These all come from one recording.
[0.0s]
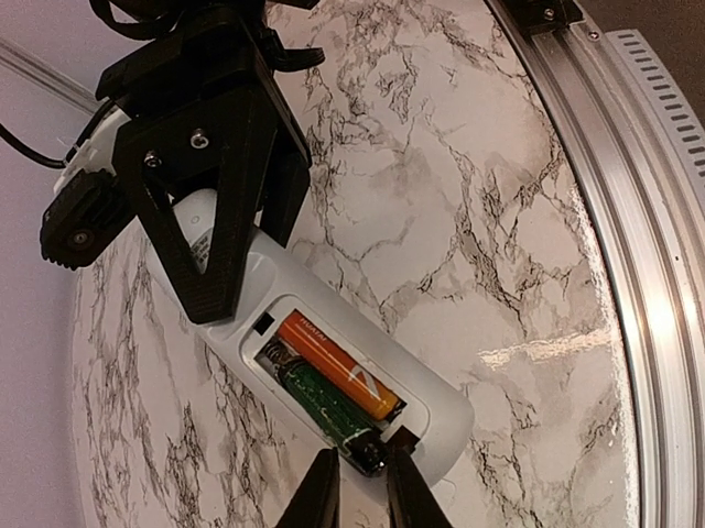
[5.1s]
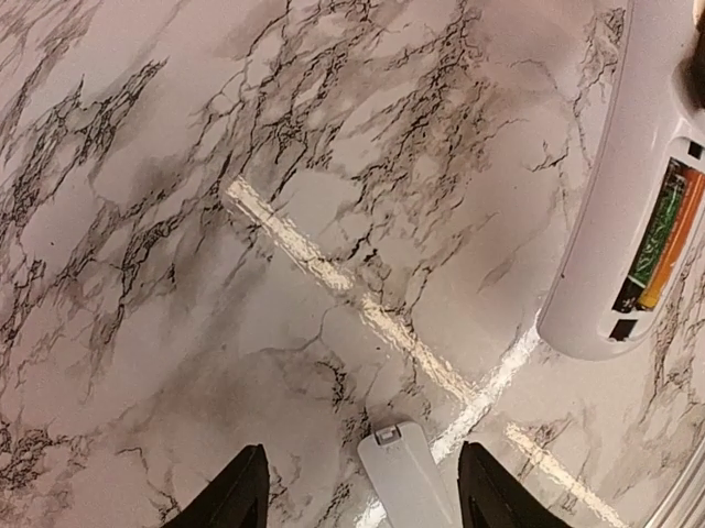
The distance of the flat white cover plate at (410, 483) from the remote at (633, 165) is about 0.14m.
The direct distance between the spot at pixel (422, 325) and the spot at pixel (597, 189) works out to 0.09m.
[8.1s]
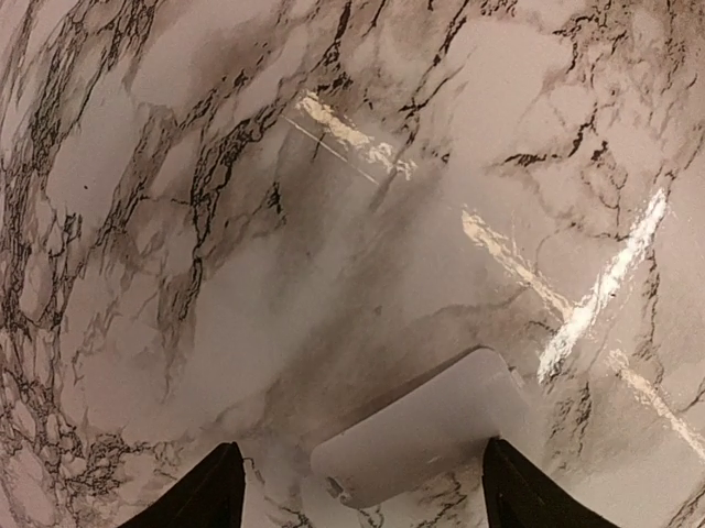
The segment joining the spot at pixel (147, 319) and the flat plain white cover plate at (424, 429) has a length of 0.09m.
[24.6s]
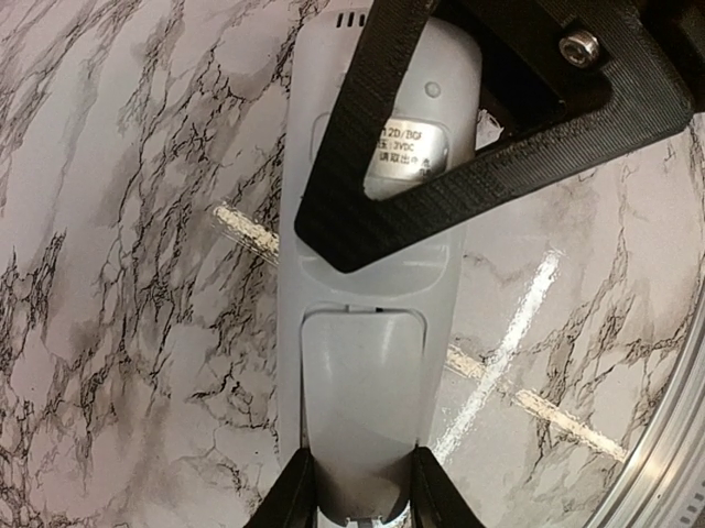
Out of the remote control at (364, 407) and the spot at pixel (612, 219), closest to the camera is the remote control at (364, 407).
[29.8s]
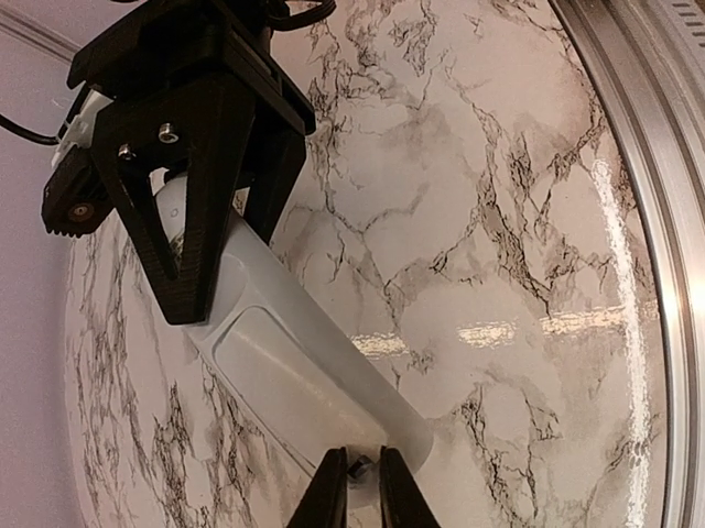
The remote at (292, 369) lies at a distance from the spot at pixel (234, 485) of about 0.23m.
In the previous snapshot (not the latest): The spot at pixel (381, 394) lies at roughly 0.08m from the camera.
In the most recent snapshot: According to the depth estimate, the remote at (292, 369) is 0.11m from the camera.
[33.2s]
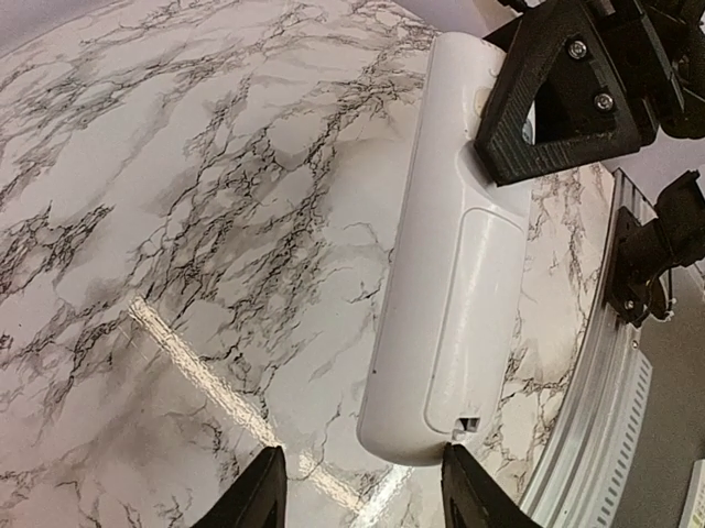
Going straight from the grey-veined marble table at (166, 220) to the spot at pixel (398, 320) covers 0.22m.
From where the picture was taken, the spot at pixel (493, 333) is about 0.10m away.
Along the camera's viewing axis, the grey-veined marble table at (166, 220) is 0.24m out.
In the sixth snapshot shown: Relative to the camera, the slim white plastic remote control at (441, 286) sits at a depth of 0.09m.
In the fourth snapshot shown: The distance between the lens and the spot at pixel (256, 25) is 0.19m.
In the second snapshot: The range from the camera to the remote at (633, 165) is 0.07m.
